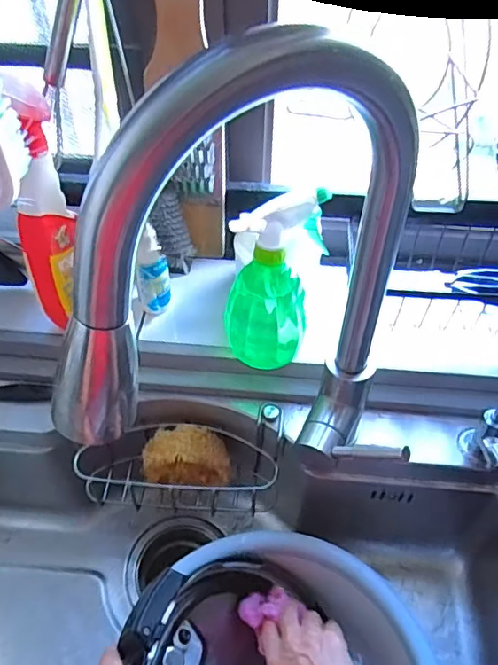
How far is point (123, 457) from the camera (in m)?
0.589
